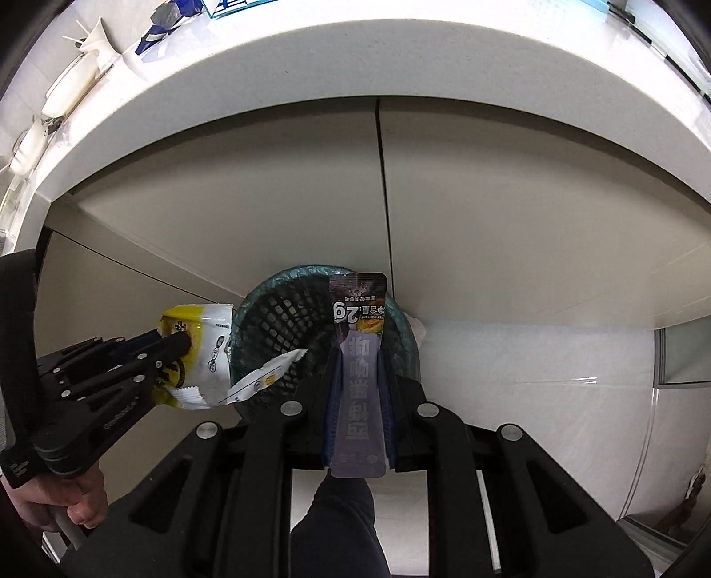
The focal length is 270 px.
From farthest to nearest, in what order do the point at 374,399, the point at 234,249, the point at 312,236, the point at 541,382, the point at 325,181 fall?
the point at 541,382 → the point at 234,249 → the point at 312,236 → the point at 325,181 → the point at 374,399

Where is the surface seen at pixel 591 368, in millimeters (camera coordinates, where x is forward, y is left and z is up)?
(586, -693, -235)

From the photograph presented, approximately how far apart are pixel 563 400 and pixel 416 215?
75.4cm

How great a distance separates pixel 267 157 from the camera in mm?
150

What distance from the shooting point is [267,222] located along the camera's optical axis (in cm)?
24.4

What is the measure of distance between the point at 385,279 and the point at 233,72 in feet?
0.370

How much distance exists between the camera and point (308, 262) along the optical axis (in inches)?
13.49

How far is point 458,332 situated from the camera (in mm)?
666

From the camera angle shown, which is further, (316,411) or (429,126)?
(429,126)

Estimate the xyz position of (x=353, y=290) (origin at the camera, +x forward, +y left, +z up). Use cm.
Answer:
(12.7, 0.4, 0.0)

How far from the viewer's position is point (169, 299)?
1.499 feet

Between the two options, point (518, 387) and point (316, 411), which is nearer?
point (316, 411)

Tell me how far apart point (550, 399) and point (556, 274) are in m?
0.570

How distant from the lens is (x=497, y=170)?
0.132m

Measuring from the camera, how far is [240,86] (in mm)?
77

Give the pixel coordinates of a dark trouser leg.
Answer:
(338, 525)

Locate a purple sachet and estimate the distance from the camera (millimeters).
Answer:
(358, 391), 108 millimeters

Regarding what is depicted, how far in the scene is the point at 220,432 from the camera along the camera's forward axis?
6.2cm

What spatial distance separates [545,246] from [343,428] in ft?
0.717
